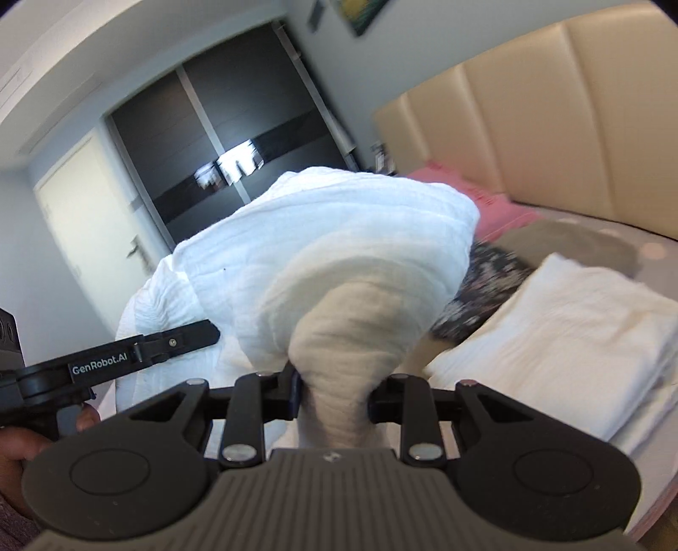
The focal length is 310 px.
- Say which is nearer to the lens: the white door at pixel (88, 224) or the dark patterned cloth at pixel (483, 288).
A. the dark patterned cloth
B. the white door
- A
- I want to know how far the dark patterned cloth at pixel (483, 288) is from the white door at pixel (88, 224).
A. 3.0 m
B. 5.6 m
- A
- Depth estimate for pixel (102, 223), please.
A. 2.2 m
B. 3.6 m
- A
- farther from camera: pixel (400, 270) than pixel (216, 95)?
A. No
B. Yes
- A
- Depth to pixel (118, 170), please.
A. 3.9 m
B. 2.1 m
- B
